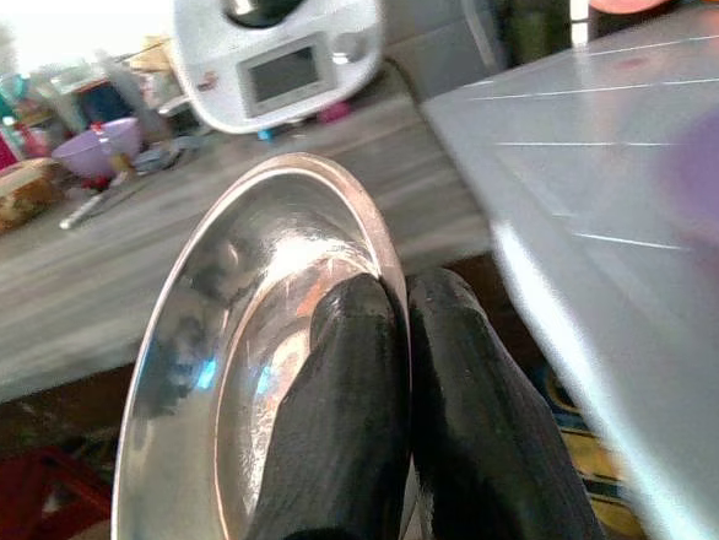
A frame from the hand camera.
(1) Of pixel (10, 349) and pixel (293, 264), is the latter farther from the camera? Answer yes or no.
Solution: no
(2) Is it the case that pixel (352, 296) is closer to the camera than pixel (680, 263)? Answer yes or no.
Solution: yes
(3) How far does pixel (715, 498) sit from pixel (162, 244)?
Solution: approximately 0.417 m
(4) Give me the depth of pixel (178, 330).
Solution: approximately 0.192 m
